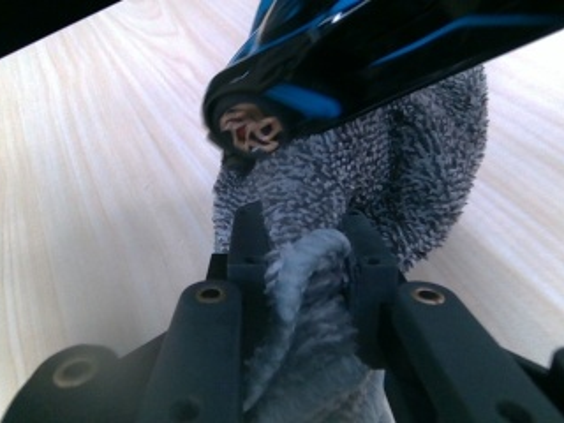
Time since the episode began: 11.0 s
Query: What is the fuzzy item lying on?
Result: It is lying on a surface with a pale wood grain.
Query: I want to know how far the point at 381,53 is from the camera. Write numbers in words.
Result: Three inches
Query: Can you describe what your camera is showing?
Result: My dark gripper fingers are around part of a fuzzy grey cloth on a light wood-grain surface, with a glossy black object with blue areas above it.
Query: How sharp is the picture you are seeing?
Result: It is fairly soft and low in resolution, with some parts blurry.
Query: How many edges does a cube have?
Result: Twelve edges
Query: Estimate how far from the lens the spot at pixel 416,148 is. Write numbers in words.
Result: Four inches
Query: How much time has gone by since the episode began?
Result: 11.0 s
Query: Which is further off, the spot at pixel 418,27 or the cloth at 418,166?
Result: The cloth at 418,166
